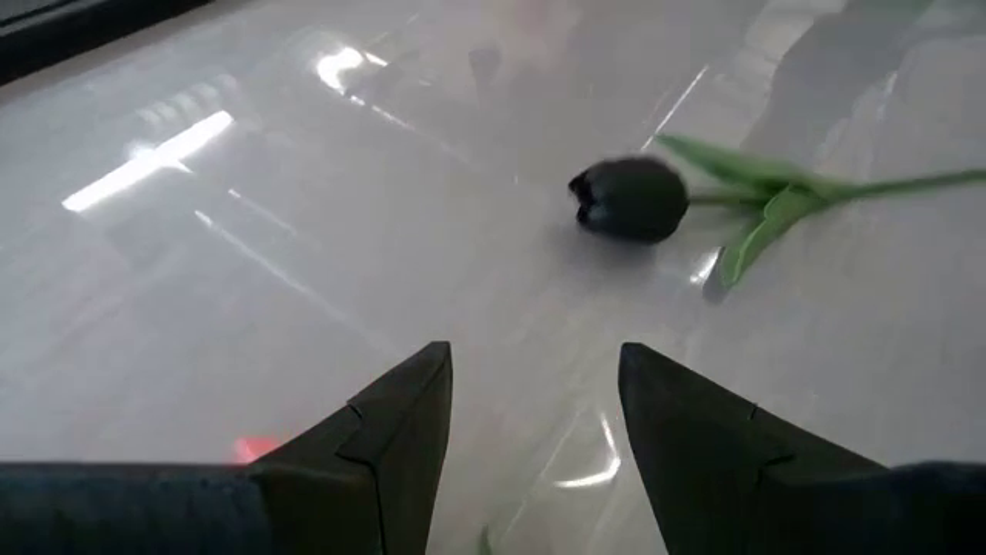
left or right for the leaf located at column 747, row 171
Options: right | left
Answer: right
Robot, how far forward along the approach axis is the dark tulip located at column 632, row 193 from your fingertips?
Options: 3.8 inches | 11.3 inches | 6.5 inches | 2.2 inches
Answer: 3.8 inches
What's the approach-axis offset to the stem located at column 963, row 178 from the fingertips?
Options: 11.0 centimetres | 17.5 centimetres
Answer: 17.5 centimetres
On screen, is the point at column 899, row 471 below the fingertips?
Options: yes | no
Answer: yes
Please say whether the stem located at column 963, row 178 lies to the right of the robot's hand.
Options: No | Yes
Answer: Yes
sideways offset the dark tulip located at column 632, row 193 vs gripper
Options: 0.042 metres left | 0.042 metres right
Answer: 0.042 metres right
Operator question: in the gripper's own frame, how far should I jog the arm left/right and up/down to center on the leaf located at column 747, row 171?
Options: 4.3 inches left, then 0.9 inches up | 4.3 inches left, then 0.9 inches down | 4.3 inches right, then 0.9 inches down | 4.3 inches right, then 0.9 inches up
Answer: 4.3 inches right, then 0.9 inches up
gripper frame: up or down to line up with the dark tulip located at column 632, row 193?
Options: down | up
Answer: up
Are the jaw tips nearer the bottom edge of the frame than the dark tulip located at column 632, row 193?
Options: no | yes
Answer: yes
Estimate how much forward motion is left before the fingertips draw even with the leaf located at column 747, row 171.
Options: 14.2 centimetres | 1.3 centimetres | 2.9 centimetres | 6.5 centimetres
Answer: 14.2 centimetres
